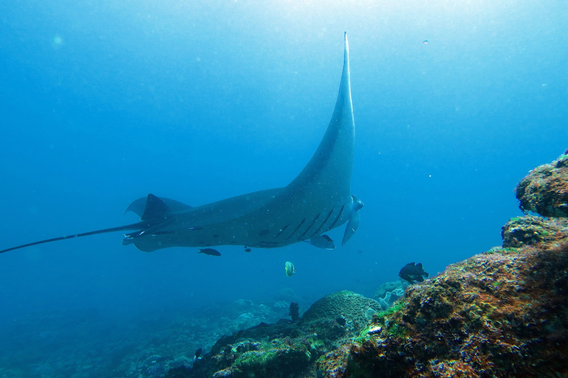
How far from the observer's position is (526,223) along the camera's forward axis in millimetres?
1785

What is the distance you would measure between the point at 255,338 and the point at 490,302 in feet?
12.9

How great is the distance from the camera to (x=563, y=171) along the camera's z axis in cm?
176

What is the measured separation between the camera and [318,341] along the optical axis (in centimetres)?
347

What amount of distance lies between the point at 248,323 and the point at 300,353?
38.3ft

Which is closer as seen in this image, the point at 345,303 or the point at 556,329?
the point at 556,329

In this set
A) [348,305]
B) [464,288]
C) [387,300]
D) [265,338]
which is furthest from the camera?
[387,300]

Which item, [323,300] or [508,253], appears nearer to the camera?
[508,253]

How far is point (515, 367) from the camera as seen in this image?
33.9 inches

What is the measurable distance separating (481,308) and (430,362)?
0.37 m

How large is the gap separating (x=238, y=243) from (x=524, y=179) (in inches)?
164

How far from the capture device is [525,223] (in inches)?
70.6

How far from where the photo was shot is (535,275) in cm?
114

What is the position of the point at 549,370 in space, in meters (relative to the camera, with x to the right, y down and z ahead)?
(0.98, 0.67, 0.80)

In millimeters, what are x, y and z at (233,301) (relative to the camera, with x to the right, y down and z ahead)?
(-5370, 11940, 22969)

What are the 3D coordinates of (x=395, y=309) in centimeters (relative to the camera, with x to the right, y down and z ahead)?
(74, 80, 144)

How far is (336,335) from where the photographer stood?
3.72 meters

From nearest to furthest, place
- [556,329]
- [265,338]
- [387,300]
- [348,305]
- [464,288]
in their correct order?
[556,329], [464,288], [265,338], [348,305], [387,300]

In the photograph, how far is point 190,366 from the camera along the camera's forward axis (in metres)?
6.32

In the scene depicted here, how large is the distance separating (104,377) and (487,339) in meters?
15.0

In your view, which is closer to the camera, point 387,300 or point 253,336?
point 253,336

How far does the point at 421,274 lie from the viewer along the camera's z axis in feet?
12.3

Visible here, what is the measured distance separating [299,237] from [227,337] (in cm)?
261
